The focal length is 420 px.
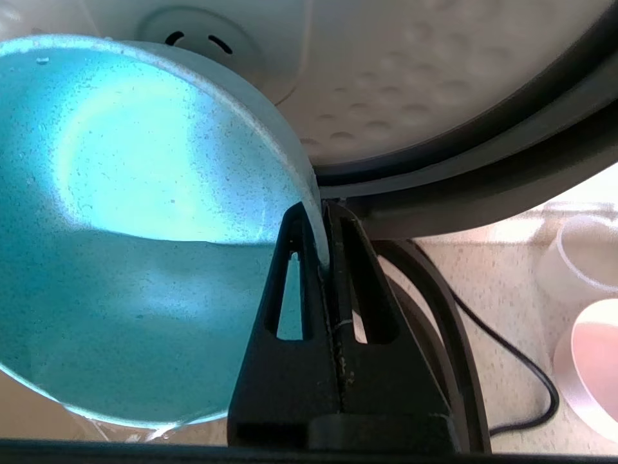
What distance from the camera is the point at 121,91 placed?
12.6 centimetres

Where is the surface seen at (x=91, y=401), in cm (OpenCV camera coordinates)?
(-7.0, 5.4, 12.7)

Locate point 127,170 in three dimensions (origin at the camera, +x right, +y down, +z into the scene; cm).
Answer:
(-6.7, -2.3, 14.8)

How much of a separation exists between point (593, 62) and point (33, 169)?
172 millimetres

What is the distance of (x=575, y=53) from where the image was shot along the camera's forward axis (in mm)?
118

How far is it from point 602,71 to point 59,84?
0.503 ft

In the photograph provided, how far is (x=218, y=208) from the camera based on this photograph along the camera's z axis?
16.1cm

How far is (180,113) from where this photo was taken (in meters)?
0.135

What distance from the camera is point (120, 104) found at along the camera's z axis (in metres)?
0.130

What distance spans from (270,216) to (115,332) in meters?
0.072

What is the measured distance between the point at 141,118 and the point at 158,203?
0.035 metres

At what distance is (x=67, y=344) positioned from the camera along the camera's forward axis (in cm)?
13.5

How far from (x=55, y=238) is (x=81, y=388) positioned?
0.054 metres

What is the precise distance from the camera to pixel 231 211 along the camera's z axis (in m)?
0.161

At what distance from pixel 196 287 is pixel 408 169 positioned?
0.098 metres

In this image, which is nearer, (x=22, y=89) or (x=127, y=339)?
(x=22, y=89)

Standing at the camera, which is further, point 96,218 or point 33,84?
point 96,218

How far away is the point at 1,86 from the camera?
0.322ft

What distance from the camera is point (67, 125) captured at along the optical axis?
0.129 metres

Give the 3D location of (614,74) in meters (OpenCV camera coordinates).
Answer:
(0.084, -0.043, 0.119)
